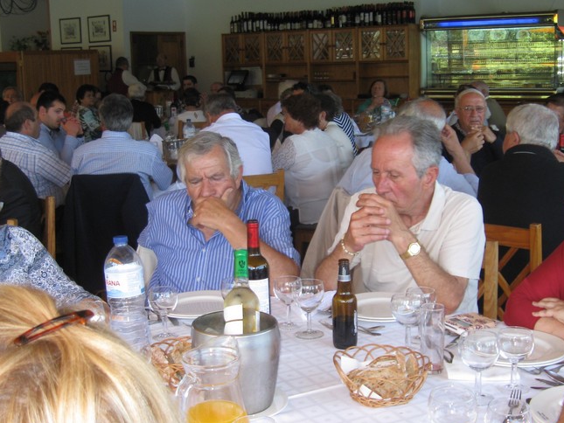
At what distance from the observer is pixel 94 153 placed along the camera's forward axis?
16.1ft

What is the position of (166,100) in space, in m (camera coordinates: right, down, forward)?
(-1.61, -1.55, 10.17)

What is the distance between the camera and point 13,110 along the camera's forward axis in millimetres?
5186

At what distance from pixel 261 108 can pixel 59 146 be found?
6303 millimetres

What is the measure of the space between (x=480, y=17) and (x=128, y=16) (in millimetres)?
6120

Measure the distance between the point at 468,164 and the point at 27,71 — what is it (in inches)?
330

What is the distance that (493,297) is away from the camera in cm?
255

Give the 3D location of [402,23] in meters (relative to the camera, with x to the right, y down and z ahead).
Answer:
(1.83, -2.86, 11.04)

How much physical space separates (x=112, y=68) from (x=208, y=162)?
1093cm

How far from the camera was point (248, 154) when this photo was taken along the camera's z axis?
5.22 m

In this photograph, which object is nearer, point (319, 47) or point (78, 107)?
point (78, 107)

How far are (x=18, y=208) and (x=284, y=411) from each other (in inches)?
108

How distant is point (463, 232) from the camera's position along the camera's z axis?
2.63 m

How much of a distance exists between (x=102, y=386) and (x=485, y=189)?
3.02 m

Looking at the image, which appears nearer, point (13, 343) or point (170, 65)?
point (13, 343)

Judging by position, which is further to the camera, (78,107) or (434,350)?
(78,107)

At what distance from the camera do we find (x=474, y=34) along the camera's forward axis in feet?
35.6

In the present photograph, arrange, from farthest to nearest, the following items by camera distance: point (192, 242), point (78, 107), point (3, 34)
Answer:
point (3, 34)
point (78, 107)
point (192, 242)

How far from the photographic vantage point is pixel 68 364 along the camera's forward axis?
0.75 meters

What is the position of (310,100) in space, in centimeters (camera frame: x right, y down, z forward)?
(21, -81, 537)

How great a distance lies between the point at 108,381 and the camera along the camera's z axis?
751 mm

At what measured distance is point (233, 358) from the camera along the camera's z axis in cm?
141

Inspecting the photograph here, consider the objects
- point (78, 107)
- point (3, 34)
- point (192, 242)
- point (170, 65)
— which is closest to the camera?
point (192, 242)
